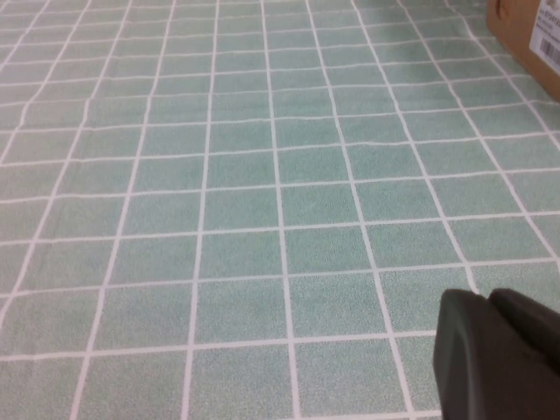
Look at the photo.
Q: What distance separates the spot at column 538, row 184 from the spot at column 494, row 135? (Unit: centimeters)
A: 5.6 cm
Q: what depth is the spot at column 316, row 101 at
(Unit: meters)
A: 0.414 m
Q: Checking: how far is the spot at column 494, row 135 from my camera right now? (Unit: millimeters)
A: 369 mm
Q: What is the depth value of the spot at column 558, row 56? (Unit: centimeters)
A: 39.0 cm
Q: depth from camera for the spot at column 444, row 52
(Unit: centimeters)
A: 46.5 cm
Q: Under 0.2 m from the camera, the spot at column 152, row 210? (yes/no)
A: No
